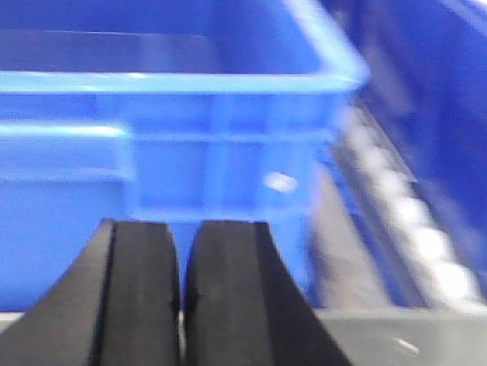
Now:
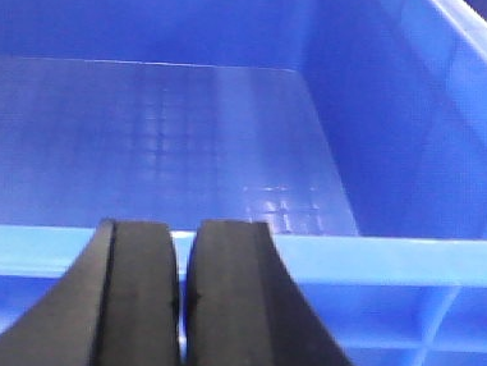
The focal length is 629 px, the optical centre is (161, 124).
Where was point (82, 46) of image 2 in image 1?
[27, 19]
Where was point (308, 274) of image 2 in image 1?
[147, 90]
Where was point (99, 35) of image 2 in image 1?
[41, 9]
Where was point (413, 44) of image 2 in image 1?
out of view
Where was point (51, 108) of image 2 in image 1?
[3, 65]
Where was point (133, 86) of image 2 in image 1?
[70, 49]
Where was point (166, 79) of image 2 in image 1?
[98, 44]
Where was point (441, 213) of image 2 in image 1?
hidden
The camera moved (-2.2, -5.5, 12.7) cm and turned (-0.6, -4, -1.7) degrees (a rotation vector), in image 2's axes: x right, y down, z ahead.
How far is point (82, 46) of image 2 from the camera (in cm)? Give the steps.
Same point in image 1: (27, 19)
Lens distortion: small
Corrected for the turn = (27, 19) rotated by (0.6, 4, 1.7) degrees = (75, 10)
Shift in y = 10 - 46 = -36 px
Pixels from centre = 10 - 124 = -114 px
Depth = (focal length × move down - pixels from centre × move ahead) / shift = (629 × (-5.5) - (-114) × 12.7) / (-36) = (-3459.5 - (-1447.8)) / (-36) = -2011.7 / (-36) = 55.9 cm
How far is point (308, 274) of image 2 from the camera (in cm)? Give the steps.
Same point in image 1: (147, 90)
Lens distortion: small
Corrected for the turn = (147, 90) rotated by (0.6, 4, 1.7) degrees = (192, 84)
Shift in y = 84 - 274 = -190 px
Pixels from centre = 84 - 124 = -40 px
Depth = (focal length × move down - pixels from centre × move ahead) / shift = (629 × (-5.5) - (-40) × 12.7) / (-190) = (-3459.5 - (-508)) / (-190) = -2951.5 / (-190) = 15.5 cm
